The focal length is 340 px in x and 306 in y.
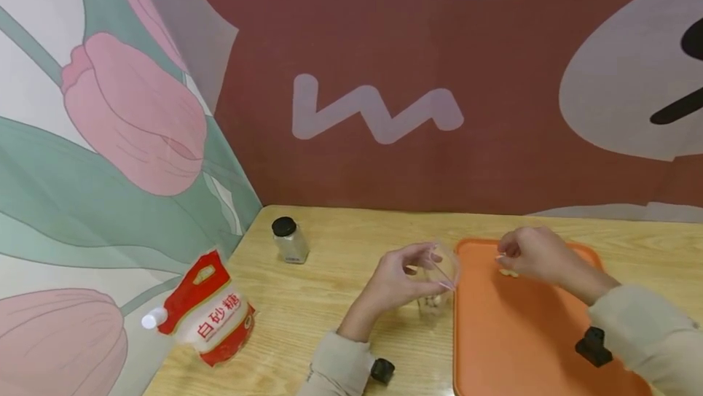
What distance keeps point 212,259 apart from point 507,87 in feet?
1.644

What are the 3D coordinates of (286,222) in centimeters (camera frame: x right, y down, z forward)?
(-11.8, 5.0, 61.7)

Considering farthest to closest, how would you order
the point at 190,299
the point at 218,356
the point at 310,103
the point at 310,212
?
1. the point at 310,212
2. the point at 310,103
3. the point at 218,356
4. the point at 190,299

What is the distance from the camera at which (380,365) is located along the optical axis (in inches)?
17.70

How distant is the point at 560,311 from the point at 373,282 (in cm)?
28.6

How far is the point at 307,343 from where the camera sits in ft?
1.770

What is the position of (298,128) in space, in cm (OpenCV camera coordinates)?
(-9.7, -14.0, 62.6)

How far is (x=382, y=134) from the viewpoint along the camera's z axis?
591 millimetres

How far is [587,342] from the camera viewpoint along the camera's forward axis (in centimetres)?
39.6

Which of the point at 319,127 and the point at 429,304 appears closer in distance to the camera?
the point at 429,304

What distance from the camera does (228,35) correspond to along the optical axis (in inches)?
20.72

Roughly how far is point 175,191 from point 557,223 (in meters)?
0.676

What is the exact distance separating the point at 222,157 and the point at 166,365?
1.377 ft

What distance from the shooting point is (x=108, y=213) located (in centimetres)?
44.7

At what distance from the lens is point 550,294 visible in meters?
0.539

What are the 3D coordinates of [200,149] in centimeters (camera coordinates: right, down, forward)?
(-27.5, -9.7, 61.4)

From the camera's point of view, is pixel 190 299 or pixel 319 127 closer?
pixel 190 299

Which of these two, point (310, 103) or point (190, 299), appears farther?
point (310, 103)

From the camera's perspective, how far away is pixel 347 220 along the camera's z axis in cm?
74.7

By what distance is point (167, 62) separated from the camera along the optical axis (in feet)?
1.803

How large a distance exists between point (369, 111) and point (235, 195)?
36.0cm

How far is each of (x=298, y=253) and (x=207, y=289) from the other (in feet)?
0.679

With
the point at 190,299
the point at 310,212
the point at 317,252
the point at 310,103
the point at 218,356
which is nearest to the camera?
the point at 190,299
